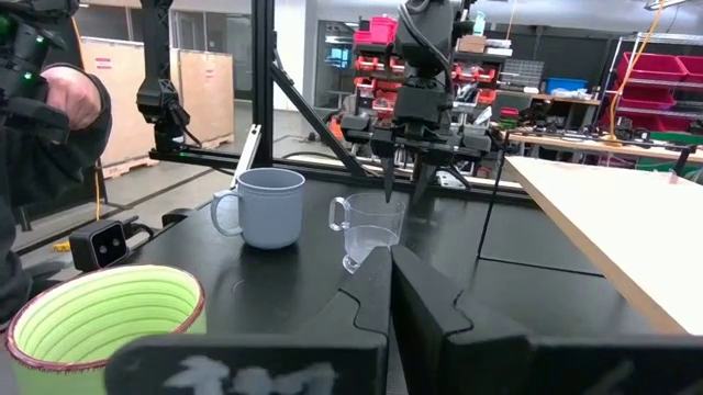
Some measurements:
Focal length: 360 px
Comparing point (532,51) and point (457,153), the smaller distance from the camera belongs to point (457,153).
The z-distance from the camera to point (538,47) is 368.3 cm.
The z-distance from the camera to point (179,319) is 22.5 cm.
